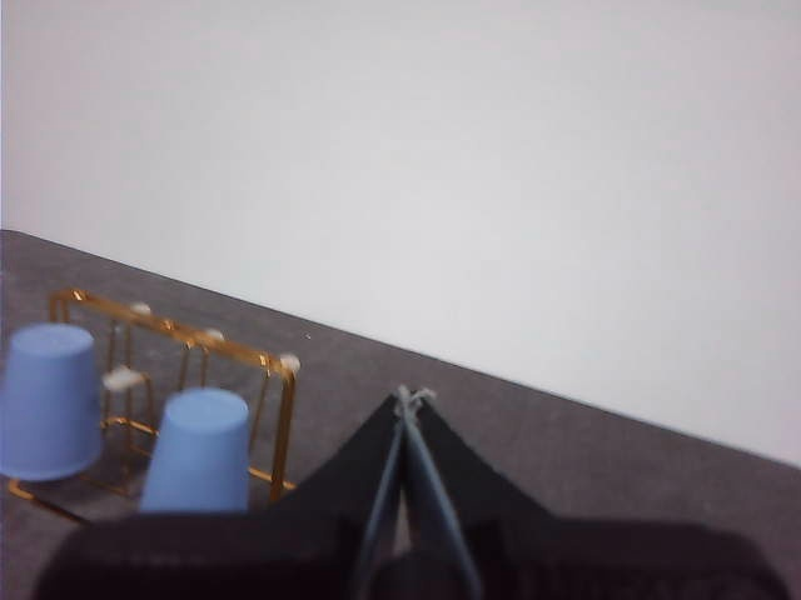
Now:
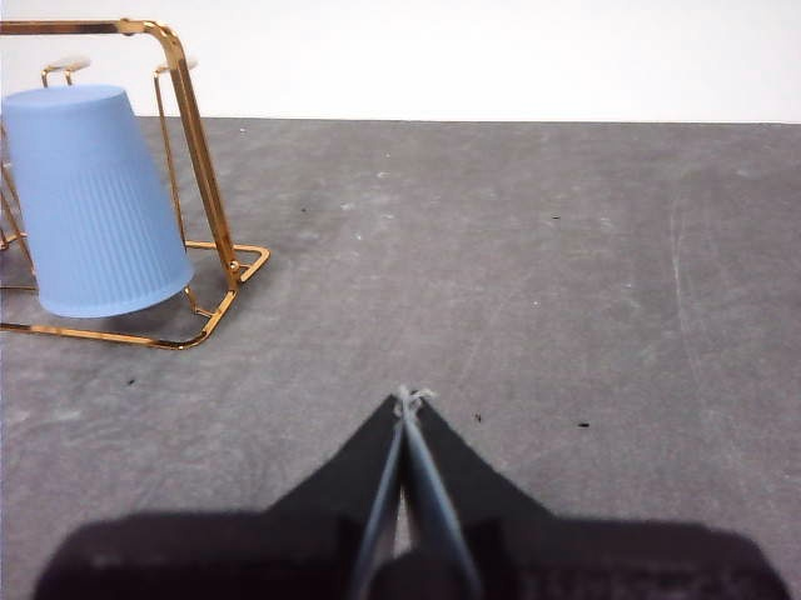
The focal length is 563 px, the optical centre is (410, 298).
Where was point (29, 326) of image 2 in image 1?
hidden
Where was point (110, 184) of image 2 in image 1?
[216, 479]
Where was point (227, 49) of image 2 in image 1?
[317, 270]
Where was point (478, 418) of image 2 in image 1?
out of view
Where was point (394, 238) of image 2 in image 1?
hidden
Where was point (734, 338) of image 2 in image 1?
out of view
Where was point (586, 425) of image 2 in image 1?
out of view
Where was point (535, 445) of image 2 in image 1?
out of view
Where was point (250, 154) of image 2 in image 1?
[310, 369]
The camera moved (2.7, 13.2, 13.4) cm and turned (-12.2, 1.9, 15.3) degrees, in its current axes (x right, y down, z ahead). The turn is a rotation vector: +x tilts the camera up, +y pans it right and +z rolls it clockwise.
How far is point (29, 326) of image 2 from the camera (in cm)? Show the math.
In image 1: hidden, so can't triangulate
Depth by eye: about 36.5 cm
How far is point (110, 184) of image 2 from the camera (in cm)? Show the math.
In image 1: (216, 479)
Lens distortion: small
Corrected for the turn = (216, 479) rotated by (12.2, -1.9, -15.3) degrees = (243, 400)
Shift in y = 400 - 184 = 216 px
Pixels from centre = 400 - 298 = 102 px
Depth = (focal length * move down - pixels from centre * move ahead) / shift = (563 * 13.2 - 102 * 13.4) / 216 = (7431.6 - 1366.8) / 216 = 6064.8 / 216 = 28.1 cm
